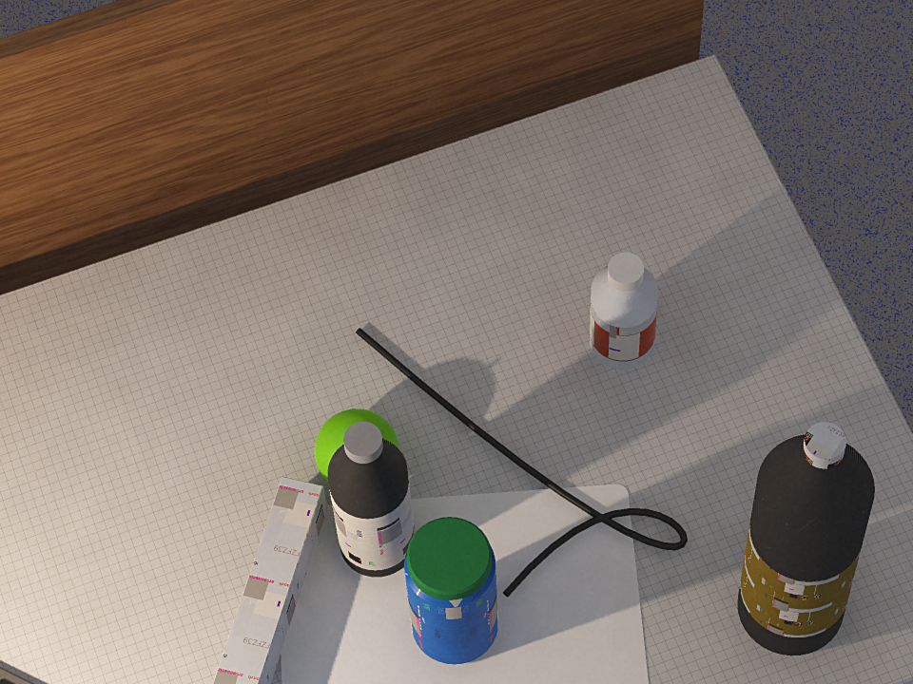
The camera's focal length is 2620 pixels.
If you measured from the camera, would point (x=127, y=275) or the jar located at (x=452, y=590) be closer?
The jar located at (x=452, y=590).

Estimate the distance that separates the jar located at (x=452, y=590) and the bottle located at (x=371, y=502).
0.10m.

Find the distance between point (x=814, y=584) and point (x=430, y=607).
0.30m.

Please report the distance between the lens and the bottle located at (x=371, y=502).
2.06m.

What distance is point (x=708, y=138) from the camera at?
2.38m.

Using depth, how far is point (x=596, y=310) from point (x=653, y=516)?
0.18m.

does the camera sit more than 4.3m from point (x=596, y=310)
No.

